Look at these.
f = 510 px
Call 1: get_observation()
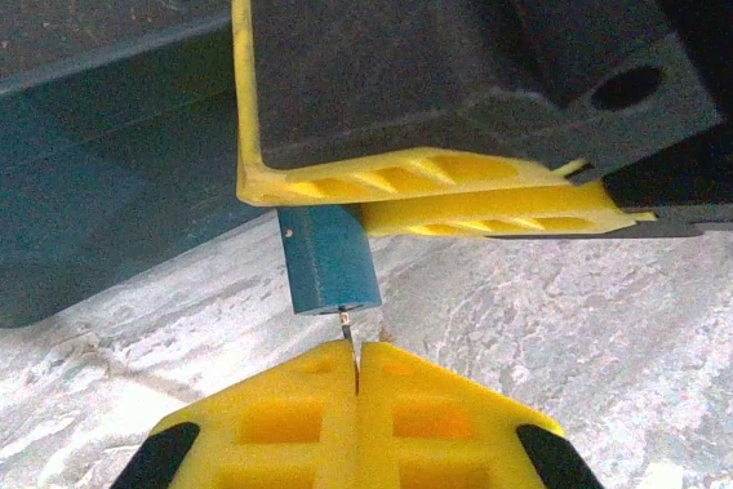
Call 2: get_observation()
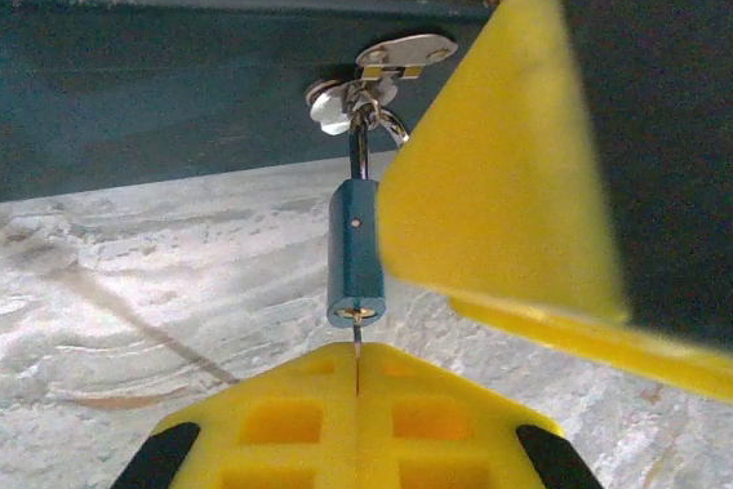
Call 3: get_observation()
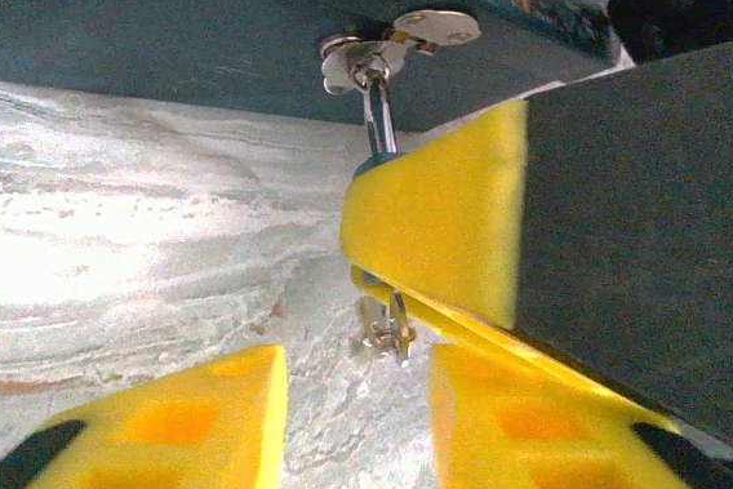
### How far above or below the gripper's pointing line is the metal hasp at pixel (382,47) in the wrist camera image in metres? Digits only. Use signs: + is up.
0.052

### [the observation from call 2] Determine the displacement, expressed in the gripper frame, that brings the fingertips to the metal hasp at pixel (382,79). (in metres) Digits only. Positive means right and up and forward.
(0.005, 0.047, 0.031)

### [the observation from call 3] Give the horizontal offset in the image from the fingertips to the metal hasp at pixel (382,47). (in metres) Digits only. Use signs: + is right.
0.005

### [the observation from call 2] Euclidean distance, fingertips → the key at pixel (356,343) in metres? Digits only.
0.008

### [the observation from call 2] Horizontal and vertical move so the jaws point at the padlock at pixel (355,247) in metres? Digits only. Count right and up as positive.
(0.000, 0.020)

